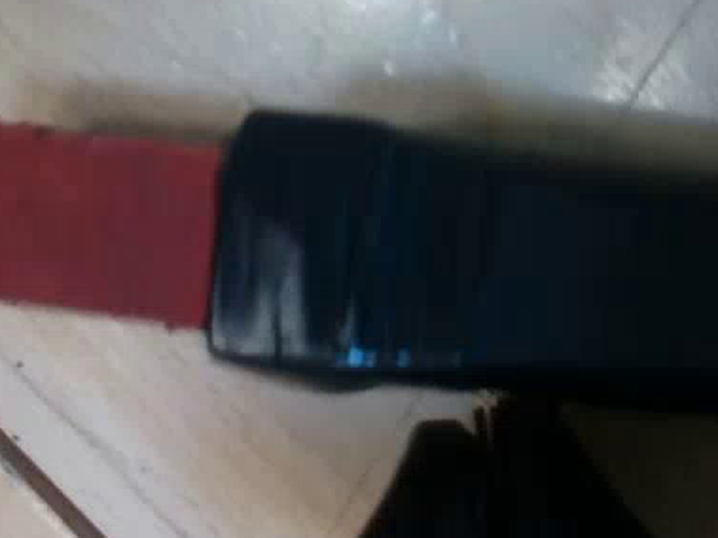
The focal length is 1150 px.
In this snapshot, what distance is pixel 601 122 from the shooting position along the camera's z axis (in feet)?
0.378

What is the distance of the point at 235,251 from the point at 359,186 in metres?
0.014

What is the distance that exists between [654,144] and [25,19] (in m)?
0.083

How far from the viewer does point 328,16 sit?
12.9 centimetres

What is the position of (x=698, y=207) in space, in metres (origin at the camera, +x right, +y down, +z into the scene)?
(0.028, -0.005, 0.093)

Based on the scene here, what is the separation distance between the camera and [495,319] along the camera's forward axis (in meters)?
0.100

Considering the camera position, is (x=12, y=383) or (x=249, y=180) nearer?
(x=249, y=180)

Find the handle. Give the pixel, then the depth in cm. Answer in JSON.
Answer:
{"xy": [610, 273], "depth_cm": 9.6}

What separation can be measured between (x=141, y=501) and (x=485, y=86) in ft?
0.248

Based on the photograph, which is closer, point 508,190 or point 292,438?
point 508,190

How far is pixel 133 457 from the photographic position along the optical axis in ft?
0.517

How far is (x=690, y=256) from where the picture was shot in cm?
9.3

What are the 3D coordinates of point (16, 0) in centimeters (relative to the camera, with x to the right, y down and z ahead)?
(-4.3, -3.4, 15.1)

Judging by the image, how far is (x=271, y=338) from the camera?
0.108 meters

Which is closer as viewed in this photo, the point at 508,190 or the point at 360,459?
the point at 508,190

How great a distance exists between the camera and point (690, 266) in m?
0.093

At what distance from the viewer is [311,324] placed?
106 mm
